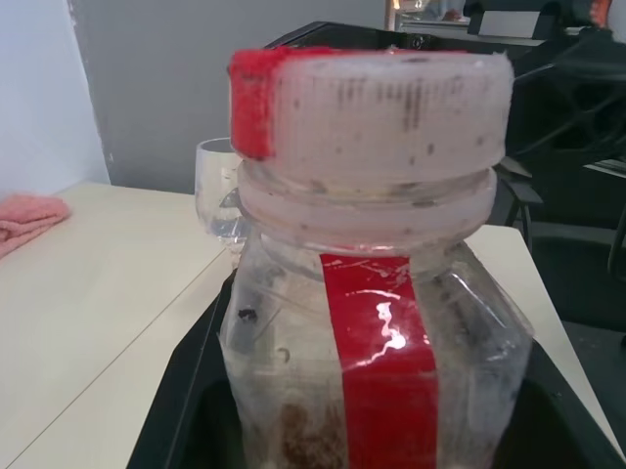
estimated 3D distance, the surface at <64, 30> to the surface at <94, 395>: 66.8 centimeters
the surface at <78, 400> distance from viewpoint: 29.8 centimeters
sensor-to-surface at <546, 401> distance: 6.0 centimeters
the surface at <27, 249> depth: 51.7 centimeters
d(the surface at <78, 400>, the surface at <578, 407>): 34.2 centimeters
camera proximity the surface at <233, 400> vs the surface at <94, 395>: The surface at <233, 400>
nearer to lens (the surface at <578, 407> / the surface at <64, 30>): The surface at <578, 407>
distance the surface at <27, 249> to the surface at <546, 401>: 62.3 centimeters
